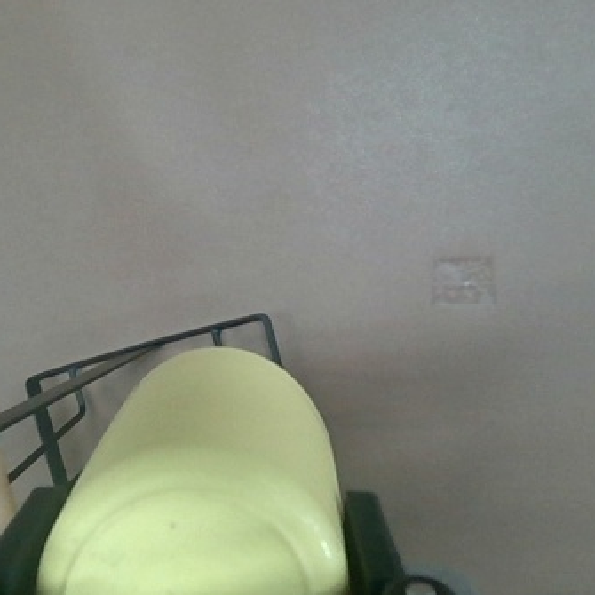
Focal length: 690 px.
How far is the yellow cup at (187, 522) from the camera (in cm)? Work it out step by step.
Physical size: about 5.0 cm
Edge pixels: (57, 522), (340, 522)
Size in the image = 340 - 57 = 283 px
Distance from the camera = focal length * physical size / size in the image = 690 * 5.0 / 283 = 12.2 cm
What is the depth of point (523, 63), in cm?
32.2
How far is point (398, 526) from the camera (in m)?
0.339
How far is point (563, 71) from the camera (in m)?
0.319
